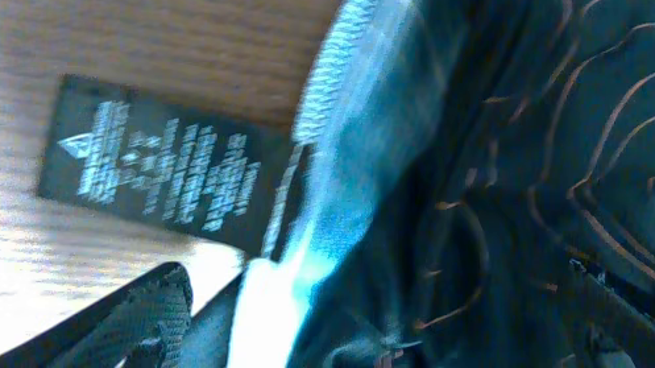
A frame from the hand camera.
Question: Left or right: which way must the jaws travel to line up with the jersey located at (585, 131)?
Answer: Right, judging by the image.

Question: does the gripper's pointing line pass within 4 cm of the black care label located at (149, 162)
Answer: No.

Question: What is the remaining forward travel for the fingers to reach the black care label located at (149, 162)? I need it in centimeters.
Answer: 1.9 cm from the fingertips.

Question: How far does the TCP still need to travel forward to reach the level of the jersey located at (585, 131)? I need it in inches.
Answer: That'd be 1.5 in.

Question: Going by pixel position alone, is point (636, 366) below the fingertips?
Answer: Yes.

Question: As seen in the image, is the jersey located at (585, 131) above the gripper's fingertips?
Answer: Yes.

